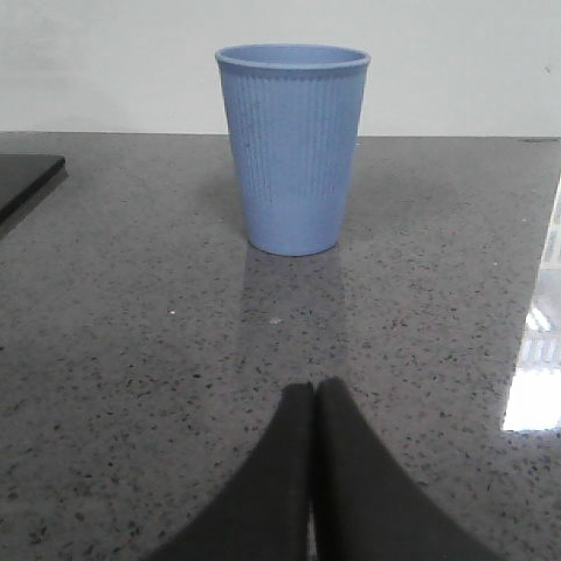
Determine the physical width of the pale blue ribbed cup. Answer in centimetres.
6.6 centimeters
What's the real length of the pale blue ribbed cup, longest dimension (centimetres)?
12.4 centimeters
